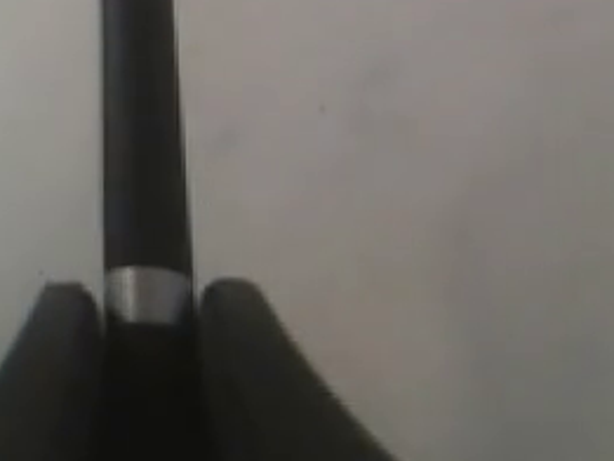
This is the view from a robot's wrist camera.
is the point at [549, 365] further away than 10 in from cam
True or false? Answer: False
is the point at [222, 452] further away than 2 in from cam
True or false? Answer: True
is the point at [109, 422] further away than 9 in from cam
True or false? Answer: False
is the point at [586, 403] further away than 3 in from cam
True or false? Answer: True
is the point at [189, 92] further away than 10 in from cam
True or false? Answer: False
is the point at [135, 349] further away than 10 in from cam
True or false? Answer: False
